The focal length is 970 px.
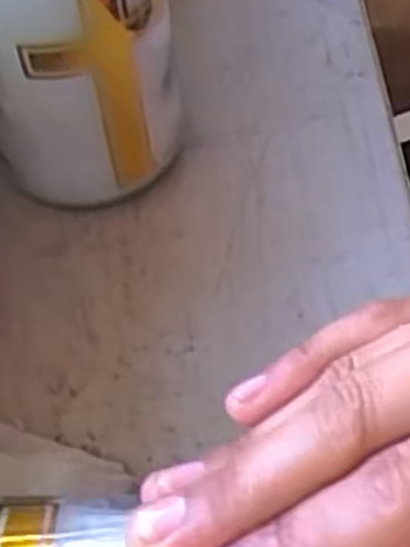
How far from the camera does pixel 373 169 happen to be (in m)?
0.34

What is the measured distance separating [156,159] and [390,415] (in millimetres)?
164

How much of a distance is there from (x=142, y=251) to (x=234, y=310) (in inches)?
1.48

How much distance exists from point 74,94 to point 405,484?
162 millimetres

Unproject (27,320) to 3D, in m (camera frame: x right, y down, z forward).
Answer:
(-0.057, 0.015, 0.318)

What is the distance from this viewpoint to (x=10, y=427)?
29.2 cm

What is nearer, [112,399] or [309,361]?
[309,361]

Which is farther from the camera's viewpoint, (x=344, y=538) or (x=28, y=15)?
(x=28, y=15)

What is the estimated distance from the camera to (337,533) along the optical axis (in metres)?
0.18

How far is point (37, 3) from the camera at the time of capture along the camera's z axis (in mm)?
264

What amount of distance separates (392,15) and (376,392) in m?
0.91

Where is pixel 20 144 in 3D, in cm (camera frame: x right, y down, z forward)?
(-6.0, -4.2, 31.8)

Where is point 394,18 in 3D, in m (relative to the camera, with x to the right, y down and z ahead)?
(0.204, -0.276, 1.025)

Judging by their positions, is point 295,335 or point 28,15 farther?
point 295,335

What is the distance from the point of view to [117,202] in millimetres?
337

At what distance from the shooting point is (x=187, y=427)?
0.964 feet

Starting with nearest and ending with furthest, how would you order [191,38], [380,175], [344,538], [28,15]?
[344,538]
[28,15]
[380,175]
[191,38]

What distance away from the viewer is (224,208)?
33.6cm

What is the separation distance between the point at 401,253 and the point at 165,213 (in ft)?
0.27

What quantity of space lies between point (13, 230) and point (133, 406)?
80 millimetres

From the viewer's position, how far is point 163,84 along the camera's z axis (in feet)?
1.01

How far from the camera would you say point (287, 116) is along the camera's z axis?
35.7 centimetres

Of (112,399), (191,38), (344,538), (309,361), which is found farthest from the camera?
(191,38)
